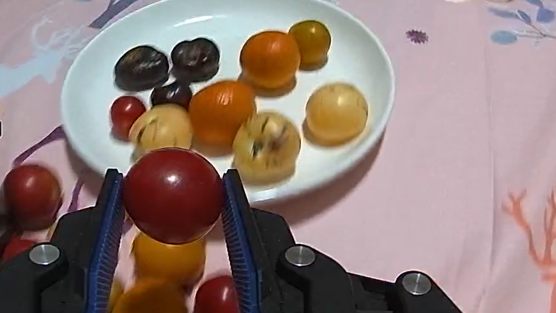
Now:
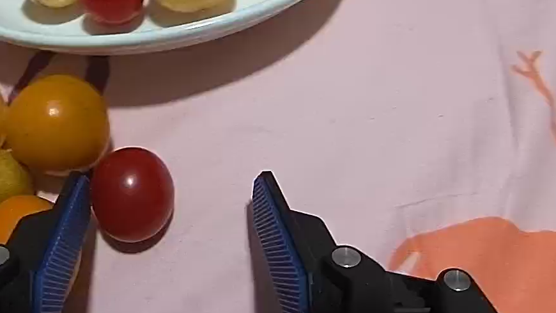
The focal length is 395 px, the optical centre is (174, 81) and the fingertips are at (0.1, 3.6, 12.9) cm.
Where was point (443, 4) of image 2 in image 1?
[454, 158]
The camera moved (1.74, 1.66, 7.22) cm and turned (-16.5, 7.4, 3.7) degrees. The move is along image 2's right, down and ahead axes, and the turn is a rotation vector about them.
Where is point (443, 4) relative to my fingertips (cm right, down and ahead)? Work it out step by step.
Same point in image 1: (454, 158)
Lens distortion: too large to triangulate
Depth by eye ~ 17.7 cm
Right of the camera ~ 14.8 cm
Down from the camera ~ -4.2 cm
From the fingertips = (right, down, depth) - fingertips = (14.8, -4.2, 17.7) - (0.1, 3.6, 12.9) = (14.7, -7.8, 4.8) cm
Between the fingers? no
